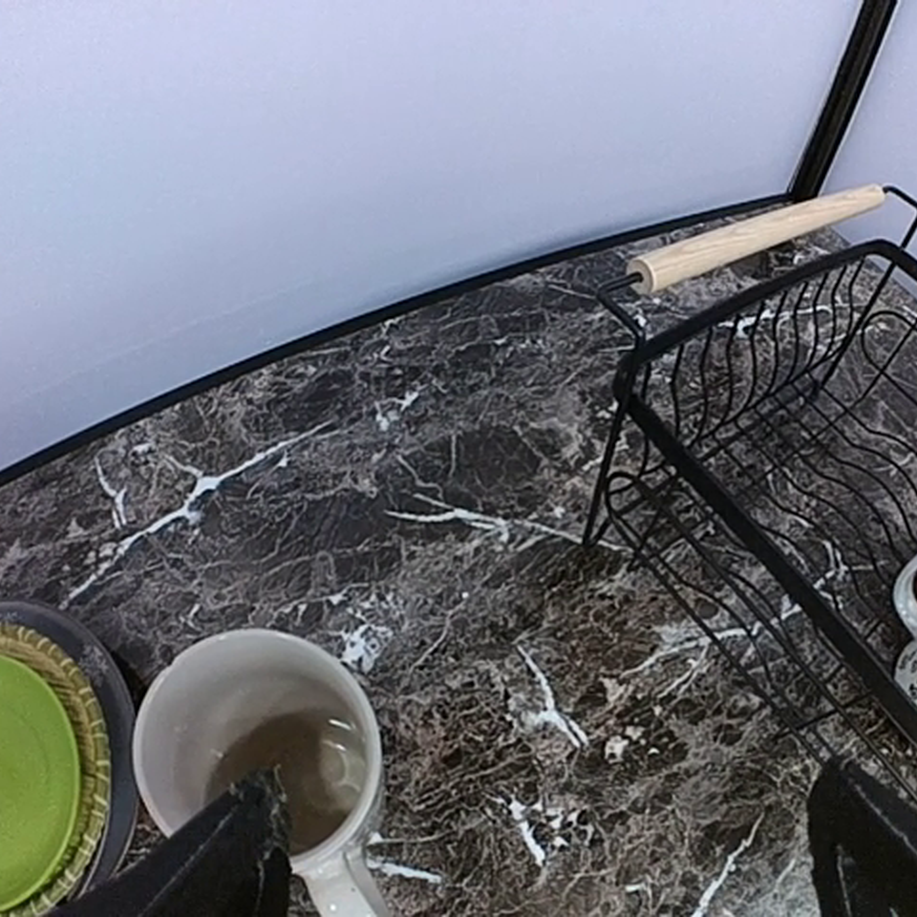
Prompt: how much do i slide the jaws over and up or down so they're lined up on the green plate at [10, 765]
Response: Left: 0.284 metres, down: 0.161 metres

Prompt: If you want to line up with the cream mug, is it a left or a right move?
Response: Left

